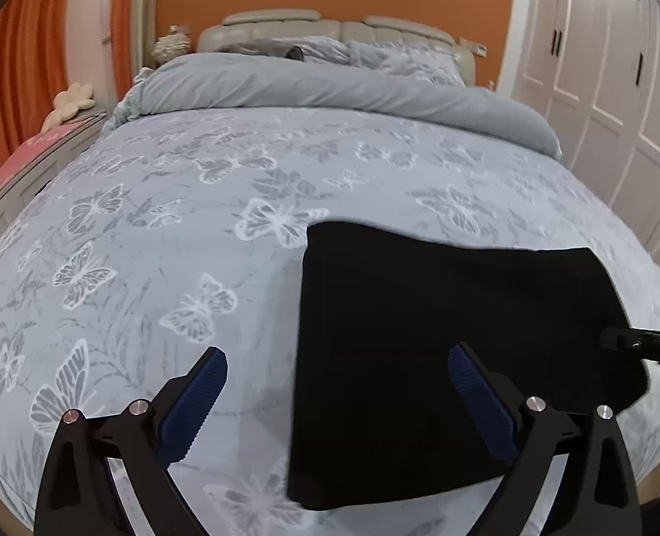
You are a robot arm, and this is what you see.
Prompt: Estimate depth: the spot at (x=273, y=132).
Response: around 60.8 centimetres

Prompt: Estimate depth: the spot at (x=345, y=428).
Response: around 16.5 centimetres

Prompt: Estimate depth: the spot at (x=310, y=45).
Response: around 107.4 centimetres

